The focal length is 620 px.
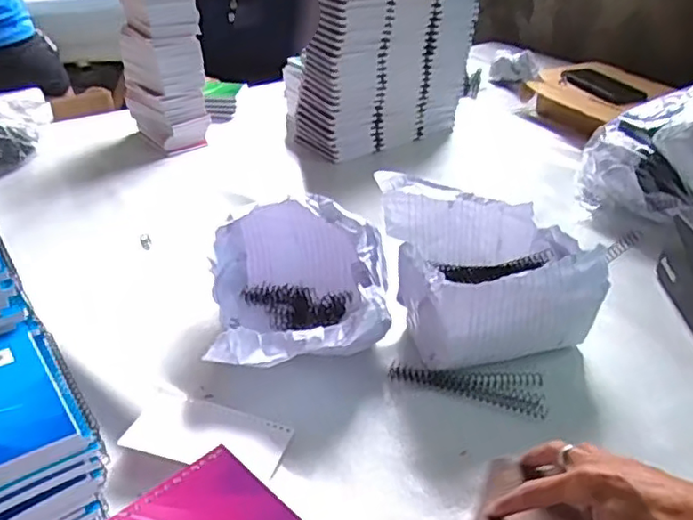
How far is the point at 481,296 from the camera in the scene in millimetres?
561

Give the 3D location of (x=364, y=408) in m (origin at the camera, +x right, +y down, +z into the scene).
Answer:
(0.017, 0.140, 0.581)

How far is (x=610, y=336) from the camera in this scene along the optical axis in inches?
26.46

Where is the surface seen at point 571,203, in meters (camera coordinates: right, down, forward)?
(0.348, -0.087, 0.952)

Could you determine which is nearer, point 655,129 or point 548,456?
point 548,456

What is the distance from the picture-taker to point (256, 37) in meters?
1.645

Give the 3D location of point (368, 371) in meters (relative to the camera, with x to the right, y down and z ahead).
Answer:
(0.023, 0.113, 0.622)

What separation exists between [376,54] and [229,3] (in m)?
0.723

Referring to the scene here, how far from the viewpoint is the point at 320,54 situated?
1.024 meters

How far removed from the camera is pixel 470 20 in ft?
3.634

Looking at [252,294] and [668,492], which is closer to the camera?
[668,492]

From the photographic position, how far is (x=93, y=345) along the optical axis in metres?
0.694

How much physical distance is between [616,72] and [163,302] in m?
1.062

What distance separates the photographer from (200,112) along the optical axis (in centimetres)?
109.2

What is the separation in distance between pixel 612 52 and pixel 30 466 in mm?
1758

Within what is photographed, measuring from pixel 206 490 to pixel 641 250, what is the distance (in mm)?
685

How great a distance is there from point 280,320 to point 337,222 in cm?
12.5

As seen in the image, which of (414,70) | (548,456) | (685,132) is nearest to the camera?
(548,456)

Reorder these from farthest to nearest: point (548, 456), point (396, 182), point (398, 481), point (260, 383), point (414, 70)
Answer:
1. point (414, 70)
2. point (396, 182)
3. point (260, 383)
4. point (398, 481)
5. point (548, 456)

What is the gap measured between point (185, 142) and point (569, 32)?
125.4 centimetres

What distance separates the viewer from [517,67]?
1451 millimetres

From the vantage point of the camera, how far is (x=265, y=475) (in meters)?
0.502

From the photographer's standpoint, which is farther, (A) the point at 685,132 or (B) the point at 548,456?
(A) the point at 685,132
